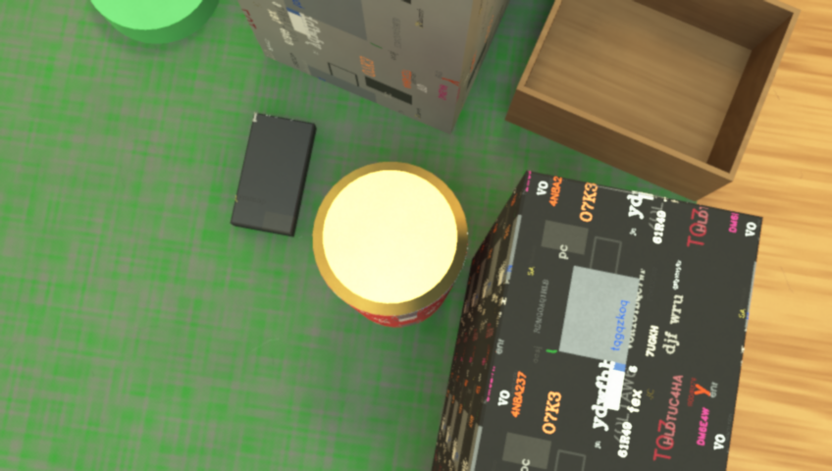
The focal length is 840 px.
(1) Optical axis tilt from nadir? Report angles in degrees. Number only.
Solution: 8
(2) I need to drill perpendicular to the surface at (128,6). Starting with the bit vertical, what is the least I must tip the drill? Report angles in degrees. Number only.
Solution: 0
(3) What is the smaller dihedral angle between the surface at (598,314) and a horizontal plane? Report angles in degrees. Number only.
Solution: 0
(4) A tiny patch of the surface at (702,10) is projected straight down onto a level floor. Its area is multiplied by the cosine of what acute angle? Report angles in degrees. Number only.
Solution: 90
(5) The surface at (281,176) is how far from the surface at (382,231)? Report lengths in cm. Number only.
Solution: 14.2
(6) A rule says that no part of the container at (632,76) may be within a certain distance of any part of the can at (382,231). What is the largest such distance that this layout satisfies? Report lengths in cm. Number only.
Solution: 6.8
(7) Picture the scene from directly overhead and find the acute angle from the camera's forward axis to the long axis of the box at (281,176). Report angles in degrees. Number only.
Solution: 10
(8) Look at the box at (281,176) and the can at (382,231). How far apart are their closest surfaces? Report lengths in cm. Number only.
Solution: 2.8
